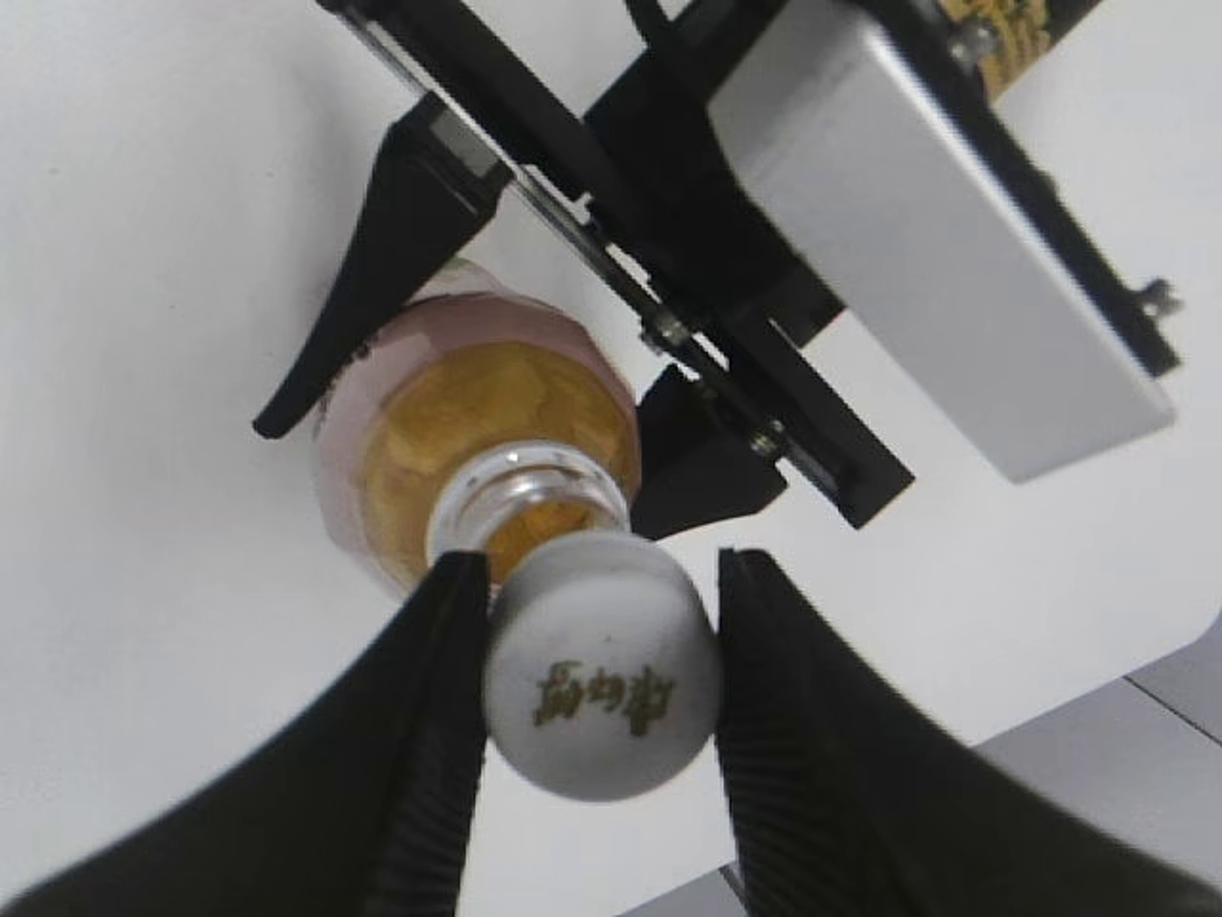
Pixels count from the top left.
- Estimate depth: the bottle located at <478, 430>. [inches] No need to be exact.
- 6 inches
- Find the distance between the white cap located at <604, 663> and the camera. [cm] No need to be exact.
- 10 centimetres
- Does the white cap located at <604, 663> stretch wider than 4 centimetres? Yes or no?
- No
